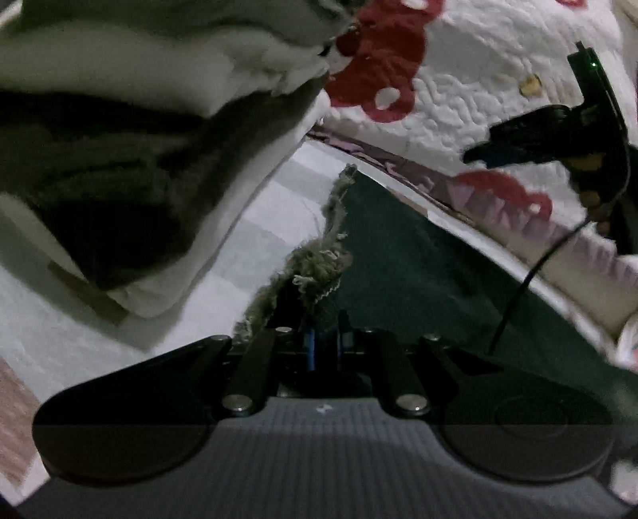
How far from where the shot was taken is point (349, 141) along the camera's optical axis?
429mm

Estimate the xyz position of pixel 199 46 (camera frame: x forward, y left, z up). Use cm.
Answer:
(8.1, 4.4, 7.3)

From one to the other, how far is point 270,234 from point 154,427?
0.19m

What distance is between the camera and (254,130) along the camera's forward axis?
0.585 ft

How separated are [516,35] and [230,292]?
47.3 centimetres

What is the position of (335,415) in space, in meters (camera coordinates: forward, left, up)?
(0.057, -0.003, -0.036)

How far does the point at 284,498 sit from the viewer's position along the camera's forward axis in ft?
0.11

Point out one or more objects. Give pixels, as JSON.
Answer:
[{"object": "dark green garment", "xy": [398, 255]}]

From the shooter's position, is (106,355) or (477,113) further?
(477,113)

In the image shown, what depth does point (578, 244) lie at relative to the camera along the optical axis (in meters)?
0.40

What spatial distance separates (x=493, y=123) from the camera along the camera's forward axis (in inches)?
13.94

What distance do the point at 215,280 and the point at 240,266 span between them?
0.02m

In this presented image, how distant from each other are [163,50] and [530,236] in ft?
1.80

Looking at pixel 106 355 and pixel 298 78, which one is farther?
pixel 298 78

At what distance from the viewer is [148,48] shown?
0.07 meters

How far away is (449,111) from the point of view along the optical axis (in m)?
0.36

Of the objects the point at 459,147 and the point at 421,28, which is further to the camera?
the point at 459,147

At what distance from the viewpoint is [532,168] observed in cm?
36.8
